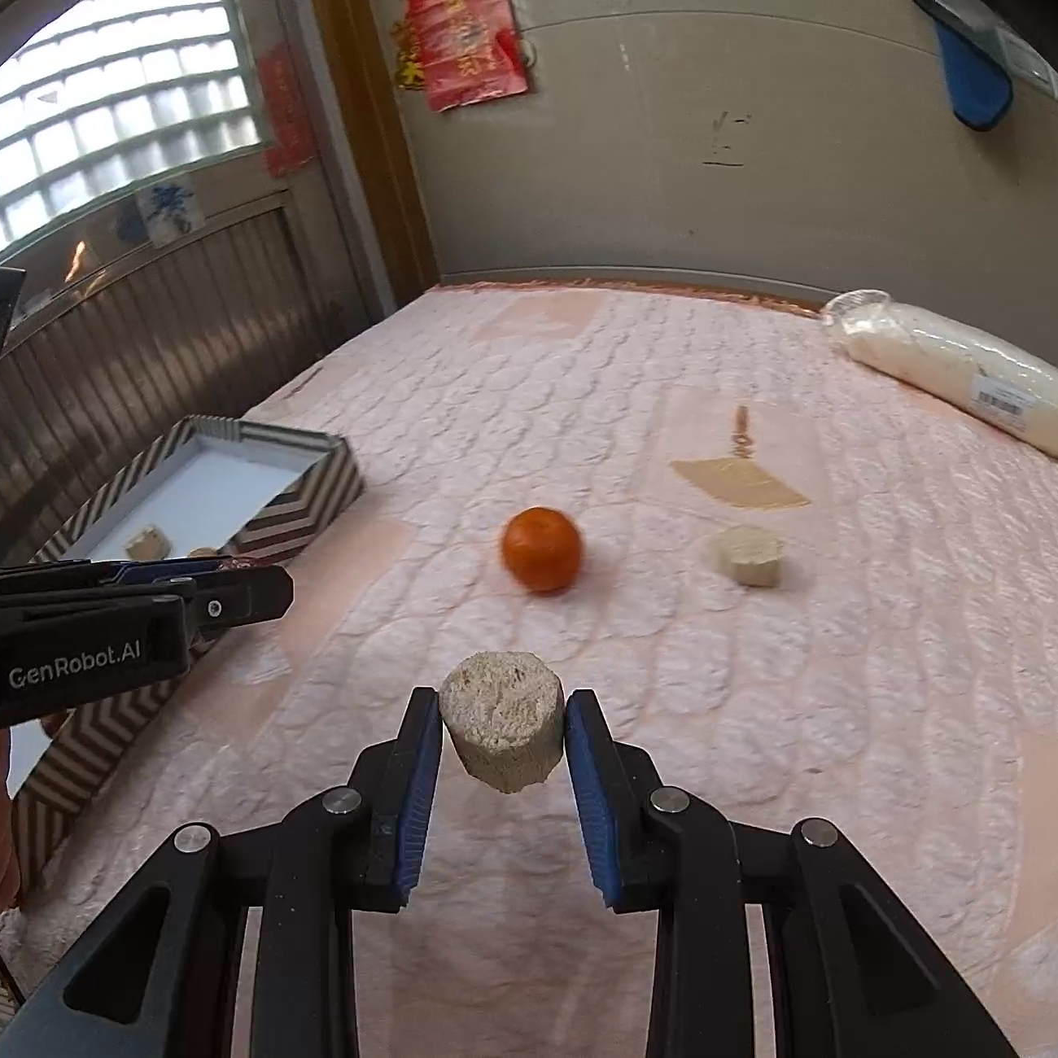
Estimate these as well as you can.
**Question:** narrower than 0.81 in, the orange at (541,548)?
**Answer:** no

